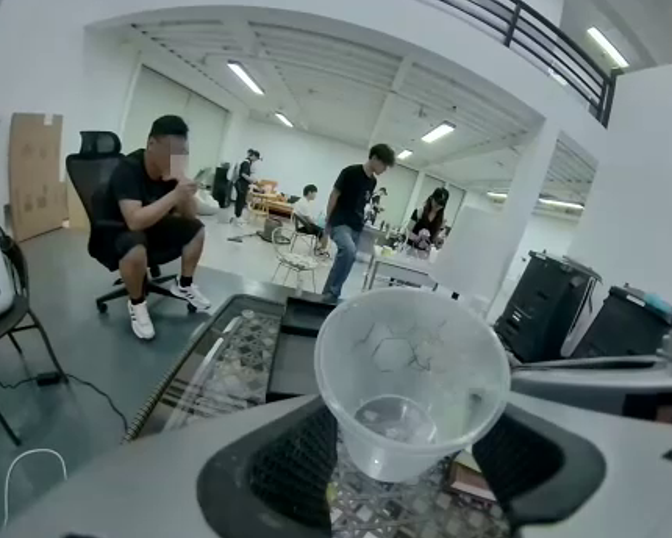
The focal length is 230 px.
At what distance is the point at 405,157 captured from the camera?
4936mm

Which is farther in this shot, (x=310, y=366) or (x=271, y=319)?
(x=271, y=319)

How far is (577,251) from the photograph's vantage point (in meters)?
1.718

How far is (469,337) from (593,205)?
3.149m

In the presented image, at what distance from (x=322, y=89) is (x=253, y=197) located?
2.781m

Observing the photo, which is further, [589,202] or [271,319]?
[589,202]

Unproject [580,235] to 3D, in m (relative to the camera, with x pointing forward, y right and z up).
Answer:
(1.706, 2.618, 0.423)

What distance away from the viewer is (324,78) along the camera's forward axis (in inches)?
123.30

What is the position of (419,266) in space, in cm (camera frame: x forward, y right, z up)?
(208.8, 76.7, 2.6)

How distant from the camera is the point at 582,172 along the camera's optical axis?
7.563 feet

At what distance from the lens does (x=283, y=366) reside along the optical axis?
0.420 m

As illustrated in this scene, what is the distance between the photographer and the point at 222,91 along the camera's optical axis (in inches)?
173.35

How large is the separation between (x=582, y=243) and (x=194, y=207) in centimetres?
340.7

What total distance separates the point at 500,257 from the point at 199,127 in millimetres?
5904

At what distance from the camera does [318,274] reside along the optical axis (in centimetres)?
306.1

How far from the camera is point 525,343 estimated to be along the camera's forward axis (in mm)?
1482

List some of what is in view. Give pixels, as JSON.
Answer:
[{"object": "clear plastic cup", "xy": [410, 383]}]

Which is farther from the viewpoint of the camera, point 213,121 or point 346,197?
point 213,121
